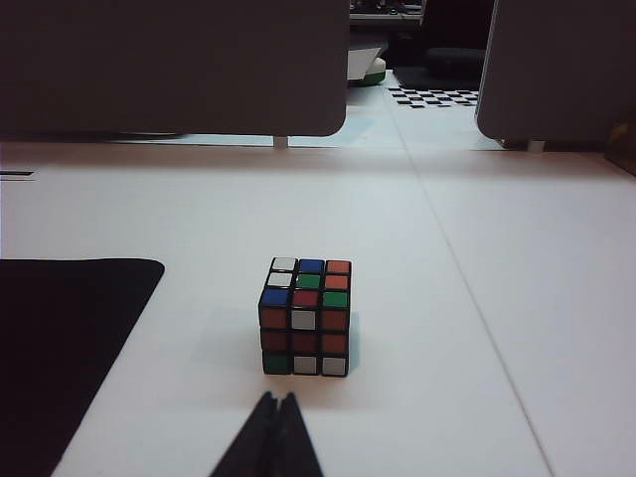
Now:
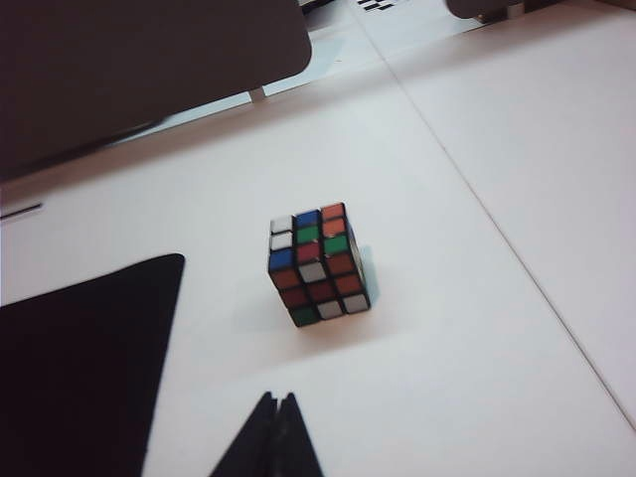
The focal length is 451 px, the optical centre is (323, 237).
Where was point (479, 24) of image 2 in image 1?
[500, 147]
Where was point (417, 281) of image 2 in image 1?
[400, 363]
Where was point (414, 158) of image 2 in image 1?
[419, 244]
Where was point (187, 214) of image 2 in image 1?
[180, 227]
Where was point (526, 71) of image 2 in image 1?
[536, 200]
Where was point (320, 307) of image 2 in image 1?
[296, 359]
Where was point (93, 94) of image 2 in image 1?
[126, 89]
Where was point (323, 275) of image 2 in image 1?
[313, 327]
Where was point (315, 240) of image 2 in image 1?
[315, 289]
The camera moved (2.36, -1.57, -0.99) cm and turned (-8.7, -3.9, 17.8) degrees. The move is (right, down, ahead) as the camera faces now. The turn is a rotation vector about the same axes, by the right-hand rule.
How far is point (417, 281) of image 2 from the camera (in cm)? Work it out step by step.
Same point in image 1: (400, 363)
Lens distortion: small
Without the rotation = (400, 363) rotated by (8.7, 3.9, -17.8) degrees = (453, 260)
Parallax in x = 453 - 417 = 36 px
Pixels from centre = 453 - 323 = 130 px
Depth = (focal length * move right - pixels from centre * move ahead) / parallax = (451 * 2.36 - 130 * (-0.99)) / 36 = (1064.36 - (-128.7)) / 36 = 1193.06 / 36 = 33.1 cm
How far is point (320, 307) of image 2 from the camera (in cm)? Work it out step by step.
Same point in image 1: (296, 359)
Lens distortion: small
Without the rotation = (296, 359) rotated by (8.7, 3.9, -17.8) degrees = (354, 287)
Parallax in x = 354 - 320 = 34 px
Pixels from centre = 354 - 323 = 31 px
Depth = (focal length * move right - pixels from centre * move ahead) / parallax = (451 * 2.36 - 31 * (-0.99)) / 34 = (1064.36 - (-30.69)) / 34 = 1095.05 / 34 = 32.2 cm
